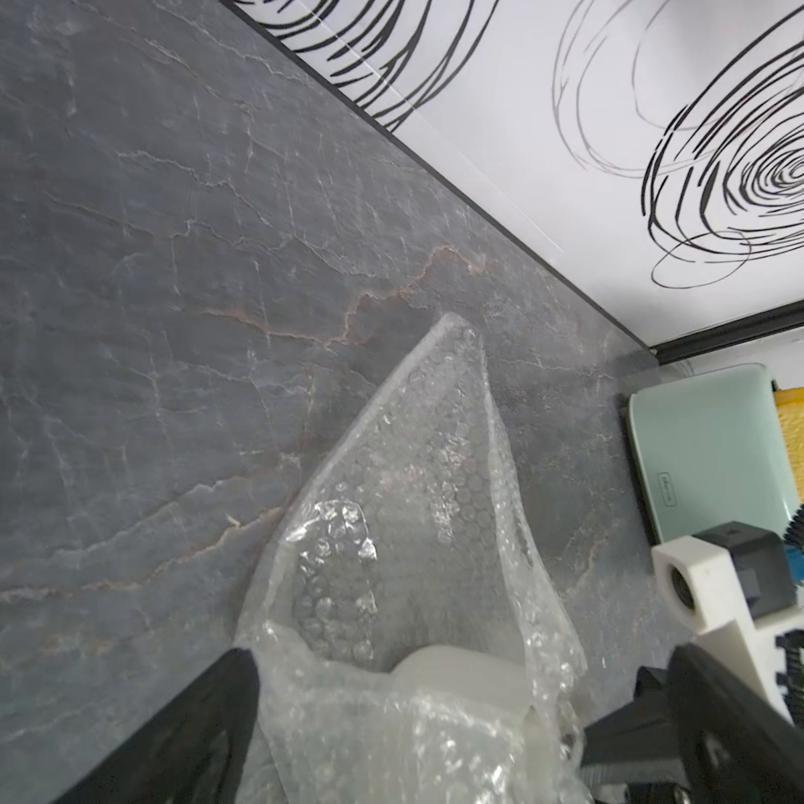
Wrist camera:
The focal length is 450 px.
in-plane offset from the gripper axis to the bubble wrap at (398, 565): left by 3.5 centimetres, down by 11.1 centimetres
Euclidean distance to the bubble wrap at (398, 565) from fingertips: 17.8 centimetres
